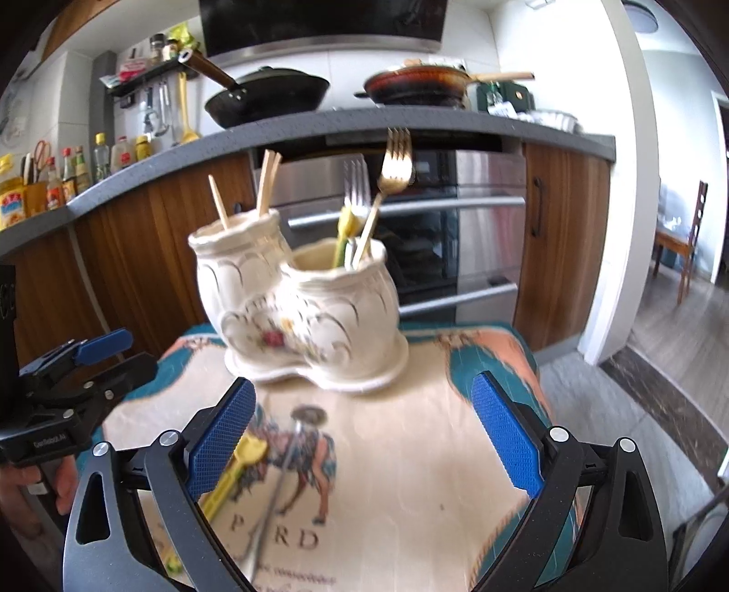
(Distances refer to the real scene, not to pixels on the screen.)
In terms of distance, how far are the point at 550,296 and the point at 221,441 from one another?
2.963 ft

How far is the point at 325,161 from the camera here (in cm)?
45.7

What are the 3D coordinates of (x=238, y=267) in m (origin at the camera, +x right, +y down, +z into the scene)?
(-0.094, -0.025, 0.194)

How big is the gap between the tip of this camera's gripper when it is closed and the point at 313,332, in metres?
0.078

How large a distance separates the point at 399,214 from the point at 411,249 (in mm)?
103

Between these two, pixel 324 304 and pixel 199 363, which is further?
pixel 199 363

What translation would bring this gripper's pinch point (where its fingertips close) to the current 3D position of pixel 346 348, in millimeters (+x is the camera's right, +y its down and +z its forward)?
(-14, -2, 70)

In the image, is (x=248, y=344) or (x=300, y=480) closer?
(x=300, y=480)

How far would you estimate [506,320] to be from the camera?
71.2 centimetres

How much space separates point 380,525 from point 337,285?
15.8 cm

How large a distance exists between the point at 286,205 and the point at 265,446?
414 millimetres

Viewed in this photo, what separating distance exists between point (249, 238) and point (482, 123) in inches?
20.25

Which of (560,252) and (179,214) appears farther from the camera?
(560,252)

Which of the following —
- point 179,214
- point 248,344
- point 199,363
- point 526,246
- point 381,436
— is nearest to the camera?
point 381,436

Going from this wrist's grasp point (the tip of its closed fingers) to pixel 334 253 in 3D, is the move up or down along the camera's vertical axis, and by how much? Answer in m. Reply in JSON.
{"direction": "up", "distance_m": 0.078}

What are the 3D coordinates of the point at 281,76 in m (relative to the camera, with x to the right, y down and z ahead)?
(-0.196, -0.532, 0.485)

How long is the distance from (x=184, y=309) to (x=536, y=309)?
93.2 centimetres

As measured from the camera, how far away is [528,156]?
0.521 m

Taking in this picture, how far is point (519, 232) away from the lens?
1.985ft

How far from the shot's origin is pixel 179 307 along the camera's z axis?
0.506 metres

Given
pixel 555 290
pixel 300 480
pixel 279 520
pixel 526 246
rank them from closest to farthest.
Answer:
pixel 279 520
pixel 300 480
pixel 526 246
pixel 555 290

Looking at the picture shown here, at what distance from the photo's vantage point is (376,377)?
0.733 ft

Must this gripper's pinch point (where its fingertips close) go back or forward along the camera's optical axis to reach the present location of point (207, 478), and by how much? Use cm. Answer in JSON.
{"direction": "back", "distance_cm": 6.7}

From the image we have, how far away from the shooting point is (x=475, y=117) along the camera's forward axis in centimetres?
43.7

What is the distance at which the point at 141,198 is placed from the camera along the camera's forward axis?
39.1 cm

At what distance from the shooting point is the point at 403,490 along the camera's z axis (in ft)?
0.496

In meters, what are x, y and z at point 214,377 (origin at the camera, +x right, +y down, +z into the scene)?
(-0.165, 0.085, 0.269)
